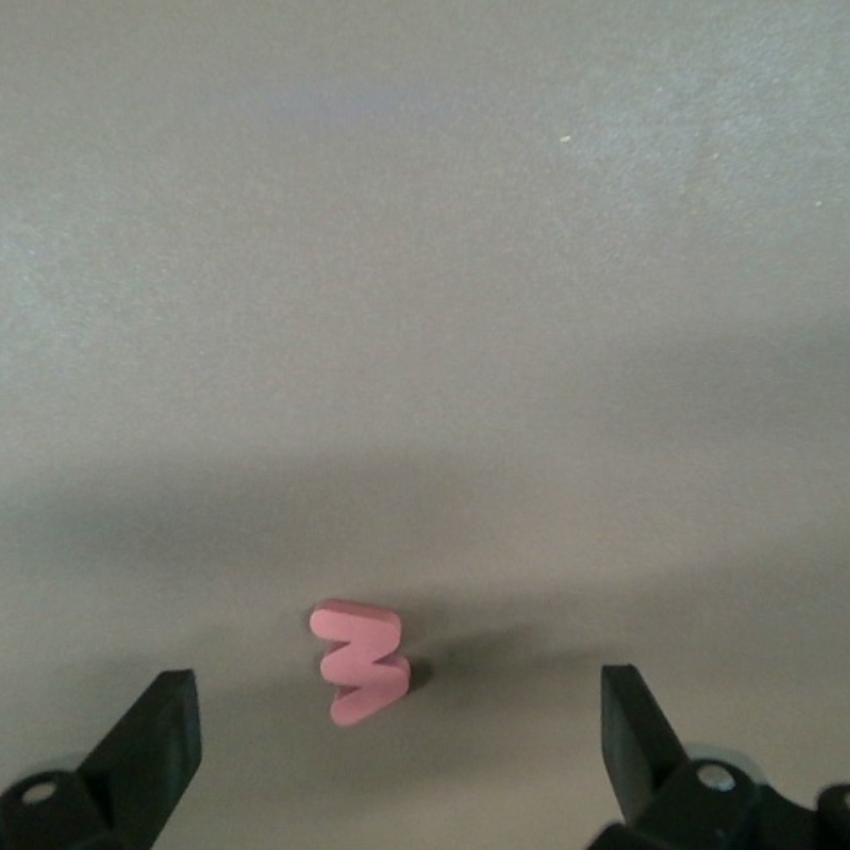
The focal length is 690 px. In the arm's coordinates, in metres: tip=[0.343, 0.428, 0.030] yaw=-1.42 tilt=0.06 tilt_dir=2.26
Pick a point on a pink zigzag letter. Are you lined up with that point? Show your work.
Pink zigzag letter: pixel (362, 663)
Spot straight below the gripper: (415, 615)
Error right in the picture ≈ -0.015 m
Error up in the picture ≈ -0.011 m
Picture right, in the arm's axes = (cos(yaw), sin(yaw)) = (cos(-1.42), sin(-1.42)) = (0.150, -0.989)
Picture up, in the arm's axes = (-sin(yaw), cos(yaw)) = (0.989, 0.150)
Move = error right × picture right + error up × picture up = -0.015 × (0.150, -0.989) + (-0.011) × (0.989, 0.150) = (-0.013, 0.013) m
New position = tip + move = (0.343, 0.428) + (-0.013, 0.013) = (0.330, 0.441) m
Length of the move = √((-0.013)² + 0.013²) = 0.018 m
Lined up (within 0.02 m)? 0.018 < 0.02, so yes
